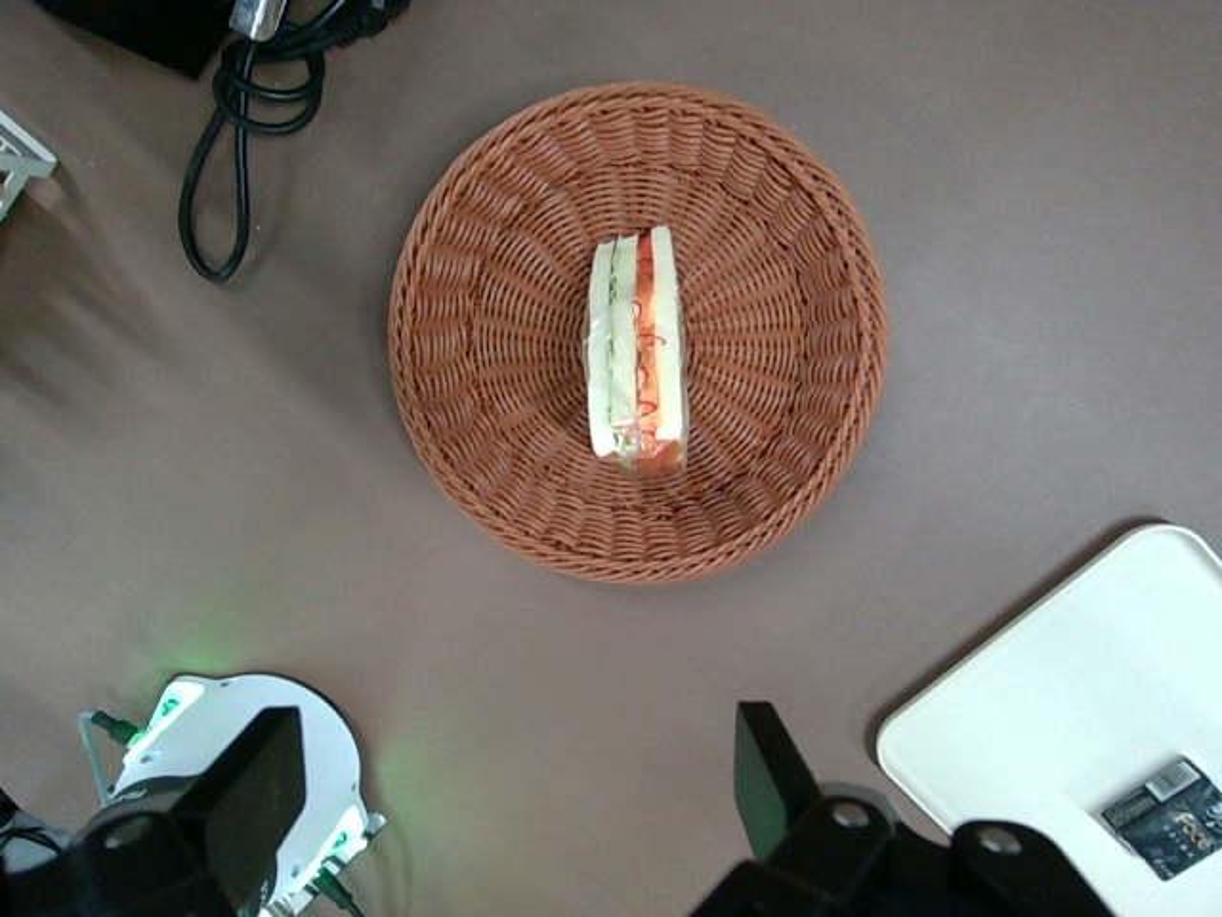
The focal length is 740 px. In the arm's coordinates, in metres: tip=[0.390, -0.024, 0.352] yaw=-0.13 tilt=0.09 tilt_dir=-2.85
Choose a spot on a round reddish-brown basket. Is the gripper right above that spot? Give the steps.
Round reddish-brown basket: pixel (781, 459)
Where the gripper would land: (636, 441)
Gap right in the image ≈ 0.095 m
Gap up in the image ≈ -0.008 m
Image right, in the arm's axes = (cos(yaw), sin(yaw)) = (cos(-0.13), sin(-0.13)) = (0.992, -0.130)
Image up, in the arm's axes = (-sin(yaw), cos(yaw)) = (0.130, 0.992)
Move = gap right × image right + gap up × image up = 0.095 × (0.992, -0.130) + (-0.008) × (0.130, 0.992) = (0.093, -0.020) m
Goal = tip + move = (0.390, -0.024) + (0.093, -0.020) = (0.483, -0.044) m
Distance to move = √(0.093² + (-0.020)²) = 0.095 m
Lined up (within 0.02 m)? 0.095 ≥ 0.02, so no
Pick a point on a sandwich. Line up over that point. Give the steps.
Sandwich: pixel (634, 344)
Where the gripper would land: (636, 441)
Gap right in the image ≈ 0.004 m
Gap up in the image ≈ 0.068 m
Image right, in the arm's axes = (cos(yaw), sin(yaw)) = (cos(-0.13), sin(-0.13)) = (0.992, -0.130)
Image up, in the arm's axes = (-sin(yaw), cos(yaw)) = (0.130, 0.992)
Move = gap right × image right + gap up × image up = 0.004 × (0.992, -0.130) + 0.068 × (0.130, 0.992) = (0.013, 0.067) m
Goal = tip + move = (0.390, -0.024) + (0.013, 0.067) = (0.403, 0.043) m
Distance to move = √(0.013² + 0.067²) = 0.068 m
Already lined up (within 0.02 m)? 0.068 ≥ 0.02, so no
